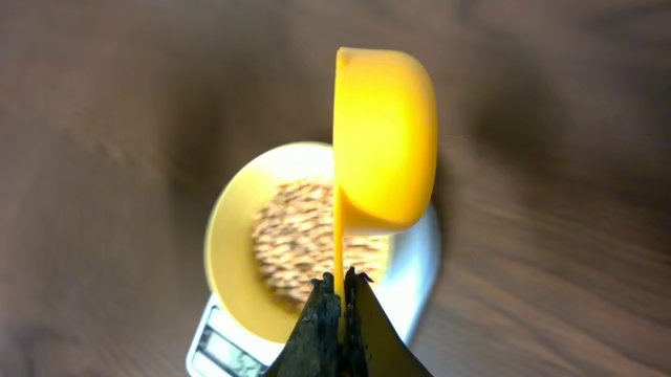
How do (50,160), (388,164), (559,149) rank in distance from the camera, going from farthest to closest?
(50,160) → (559,149) → (388,164)

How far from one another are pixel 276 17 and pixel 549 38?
0.27 meters

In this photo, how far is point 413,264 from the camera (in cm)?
22.2

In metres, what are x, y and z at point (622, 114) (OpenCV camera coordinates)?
(0.203, -0.051, 0.236)

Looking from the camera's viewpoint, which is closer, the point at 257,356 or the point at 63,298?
the point at 257,356

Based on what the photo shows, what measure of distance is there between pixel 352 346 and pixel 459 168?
8.85 inches

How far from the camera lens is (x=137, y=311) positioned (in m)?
0.33

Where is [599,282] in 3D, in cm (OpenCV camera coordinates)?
(17.0, 6.1, 21.5)

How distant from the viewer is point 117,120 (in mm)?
419

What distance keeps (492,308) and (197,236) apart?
26.3 cm

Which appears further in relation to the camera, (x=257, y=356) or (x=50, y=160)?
(x=50, y=160)

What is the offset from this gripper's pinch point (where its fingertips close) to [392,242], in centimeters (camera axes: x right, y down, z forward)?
(4.0, 0.2, 12.9)

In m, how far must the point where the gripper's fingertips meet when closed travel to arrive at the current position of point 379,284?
0.13

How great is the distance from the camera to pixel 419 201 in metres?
0.10

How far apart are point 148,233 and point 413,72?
0.34 meters

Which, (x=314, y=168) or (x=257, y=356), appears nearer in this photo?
(x=314, y=168)

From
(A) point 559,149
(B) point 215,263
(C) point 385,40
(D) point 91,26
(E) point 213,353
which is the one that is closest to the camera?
(B) point 215,263

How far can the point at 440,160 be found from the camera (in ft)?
0.89

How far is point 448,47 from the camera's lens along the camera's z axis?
0.29 metres

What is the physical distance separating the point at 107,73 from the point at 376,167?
50.1 cm

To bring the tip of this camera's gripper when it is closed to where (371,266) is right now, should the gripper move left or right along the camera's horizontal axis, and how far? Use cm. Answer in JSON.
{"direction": "right", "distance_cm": 2.5}

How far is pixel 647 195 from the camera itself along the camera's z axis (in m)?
0.22

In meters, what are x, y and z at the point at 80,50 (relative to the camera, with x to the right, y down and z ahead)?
(-0.368, -0.199, 0.491)

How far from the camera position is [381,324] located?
68mm

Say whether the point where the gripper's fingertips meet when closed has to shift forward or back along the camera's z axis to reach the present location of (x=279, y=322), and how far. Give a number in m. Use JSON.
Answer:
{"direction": "forward", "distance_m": 0.118}

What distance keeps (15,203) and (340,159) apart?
1.803 ft

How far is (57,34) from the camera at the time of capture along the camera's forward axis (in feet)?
1.73
